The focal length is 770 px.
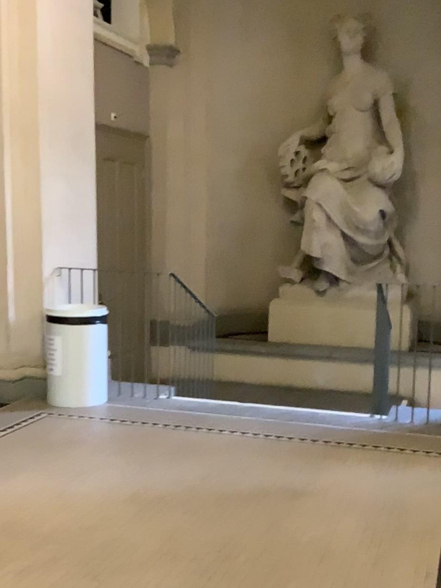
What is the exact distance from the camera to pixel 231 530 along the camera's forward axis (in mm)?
3484

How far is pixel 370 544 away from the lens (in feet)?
10.9

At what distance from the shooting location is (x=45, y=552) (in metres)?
3.26

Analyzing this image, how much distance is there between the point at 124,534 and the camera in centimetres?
344

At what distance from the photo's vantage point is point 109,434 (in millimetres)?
4959

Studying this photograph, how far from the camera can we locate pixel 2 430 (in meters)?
4.90

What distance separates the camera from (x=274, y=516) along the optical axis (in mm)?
3651

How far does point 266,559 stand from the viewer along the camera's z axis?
3.19 m
